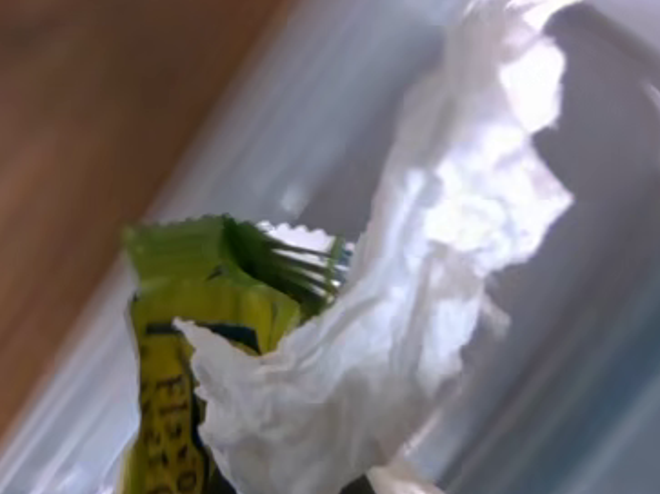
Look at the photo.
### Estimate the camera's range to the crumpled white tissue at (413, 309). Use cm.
That's 8.7cm.

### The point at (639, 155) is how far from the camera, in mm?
Roughly 227mm from the viewpoint.

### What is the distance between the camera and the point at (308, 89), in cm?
Close to 24.2cm.

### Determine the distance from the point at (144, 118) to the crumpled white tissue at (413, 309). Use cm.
19.8cm

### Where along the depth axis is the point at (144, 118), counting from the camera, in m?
I'd say 0.250m.

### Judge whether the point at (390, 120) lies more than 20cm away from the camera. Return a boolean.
true

